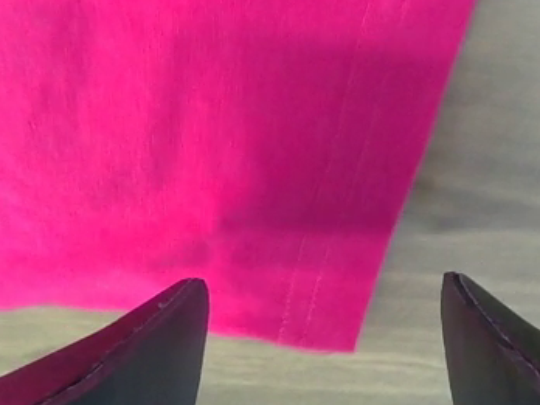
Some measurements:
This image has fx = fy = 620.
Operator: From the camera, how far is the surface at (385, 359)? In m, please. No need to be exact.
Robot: 0.20 m
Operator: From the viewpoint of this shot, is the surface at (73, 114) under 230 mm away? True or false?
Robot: True
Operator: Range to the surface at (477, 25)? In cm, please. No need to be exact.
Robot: 12 cm
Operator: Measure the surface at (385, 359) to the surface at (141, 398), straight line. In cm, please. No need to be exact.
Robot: 11 cm
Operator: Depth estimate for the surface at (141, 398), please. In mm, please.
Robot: 101 mm
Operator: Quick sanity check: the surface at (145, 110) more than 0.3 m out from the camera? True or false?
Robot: False
